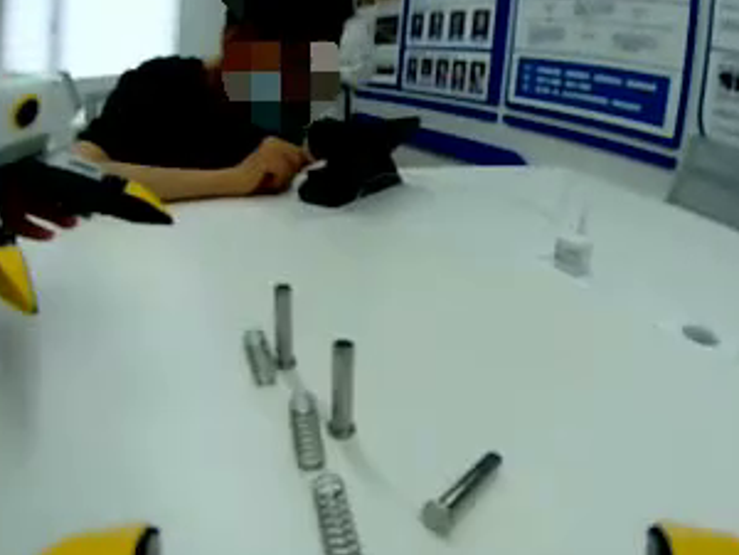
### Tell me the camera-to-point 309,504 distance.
23.3 centimetres.

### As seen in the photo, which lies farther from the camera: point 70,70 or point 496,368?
Point 70,70.

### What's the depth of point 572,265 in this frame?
52.1 centimetres.

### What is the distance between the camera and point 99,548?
9.3 centimetres.

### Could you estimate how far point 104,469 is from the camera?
23.7 centimetres.

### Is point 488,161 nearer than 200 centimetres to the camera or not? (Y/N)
N.

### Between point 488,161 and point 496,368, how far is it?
293.6 centimetres.

